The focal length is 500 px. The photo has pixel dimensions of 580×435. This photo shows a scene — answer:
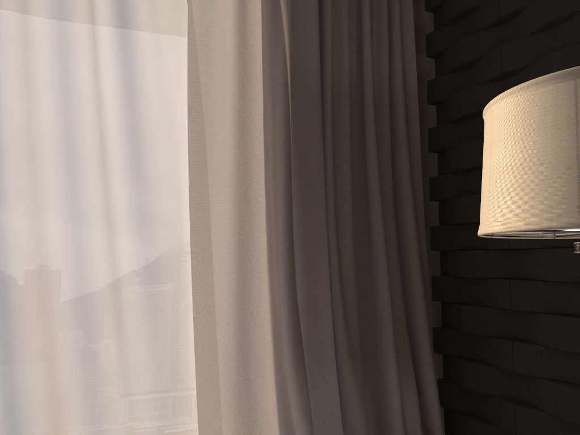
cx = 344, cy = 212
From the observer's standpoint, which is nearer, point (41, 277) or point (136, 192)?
point (41, 277)

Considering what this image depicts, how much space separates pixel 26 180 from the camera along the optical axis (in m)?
1.25

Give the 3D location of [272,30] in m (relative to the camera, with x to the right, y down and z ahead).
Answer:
(-0.25, -0.62, 1.69)

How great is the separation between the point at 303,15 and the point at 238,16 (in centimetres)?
26

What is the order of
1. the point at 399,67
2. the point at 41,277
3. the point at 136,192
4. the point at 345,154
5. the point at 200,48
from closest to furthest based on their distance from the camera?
the point at 41,277
the point at 136,192
the point at 200,48
the point at 345,154
the point at 399,67

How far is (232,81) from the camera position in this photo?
164 centimetres

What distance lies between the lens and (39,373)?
124 centimetres

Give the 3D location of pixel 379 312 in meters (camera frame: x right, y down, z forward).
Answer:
(0.12, 0.36, 1.79)

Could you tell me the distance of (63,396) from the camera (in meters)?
1.30

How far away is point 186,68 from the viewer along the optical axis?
157 centimetres

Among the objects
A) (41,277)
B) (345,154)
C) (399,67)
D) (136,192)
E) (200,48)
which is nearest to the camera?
(41,277)

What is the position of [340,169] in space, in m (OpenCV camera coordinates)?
(-0.02, -0.16, 1.86)

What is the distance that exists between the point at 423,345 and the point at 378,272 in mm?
346

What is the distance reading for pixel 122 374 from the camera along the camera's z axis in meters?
1.38

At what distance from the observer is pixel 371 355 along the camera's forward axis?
1.83m

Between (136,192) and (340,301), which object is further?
(340,301)

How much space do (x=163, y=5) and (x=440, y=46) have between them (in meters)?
1.05

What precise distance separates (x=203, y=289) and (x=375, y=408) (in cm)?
77

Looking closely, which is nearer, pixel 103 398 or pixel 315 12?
pixel 103 398

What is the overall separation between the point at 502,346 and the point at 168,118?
1296mm

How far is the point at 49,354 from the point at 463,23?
1759 millimetres

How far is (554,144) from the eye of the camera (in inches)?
27.8

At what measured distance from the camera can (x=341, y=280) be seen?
1753mm
